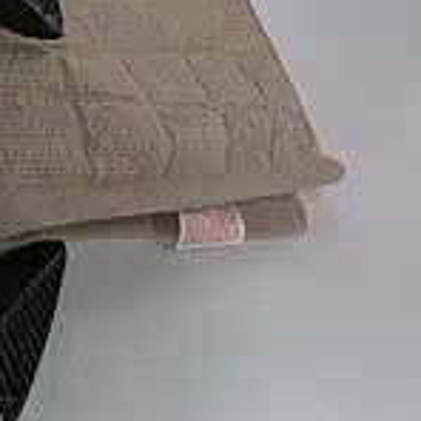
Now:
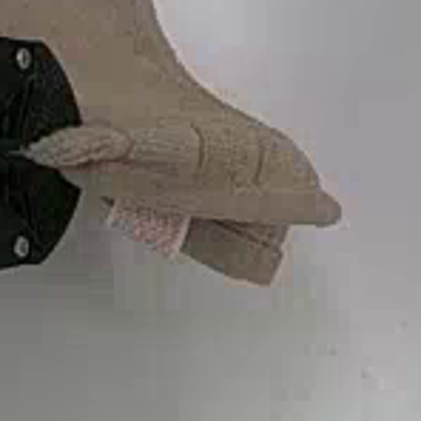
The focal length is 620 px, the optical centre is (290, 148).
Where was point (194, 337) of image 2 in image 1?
out of view
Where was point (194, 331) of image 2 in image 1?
[247, 420]
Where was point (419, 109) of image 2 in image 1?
out of view
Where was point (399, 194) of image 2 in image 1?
out of view
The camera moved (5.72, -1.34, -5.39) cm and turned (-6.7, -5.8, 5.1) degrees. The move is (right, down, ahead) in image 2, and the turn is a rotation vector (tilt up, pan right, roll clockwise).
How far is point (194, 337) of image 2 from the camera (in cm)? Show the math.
Match in image 1: out of view, so can't triangulate
Depth by eye ≈ 27.3 cm
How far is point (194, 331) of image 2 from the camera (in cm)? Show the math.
Match in image 1: (247, 420)
Lens distortion: small
Without the rotation = (247, 420) rotated by (6.7, 5.8, -5.1) degrees = (330, 337)
Disparity in x = 330 − 194 = 136 px
Pixels from centre = 330 − 290 = 40 px
Depth = (focal length × move right − pixels from centre × move ahead) ÷ disparity = (620 × 5.72 − 40 × (-5.39)) ÷ 136 = (3546.4 − (-215.6)) ÷ 136 = 3762 ÷ 136 = 27.7 cm
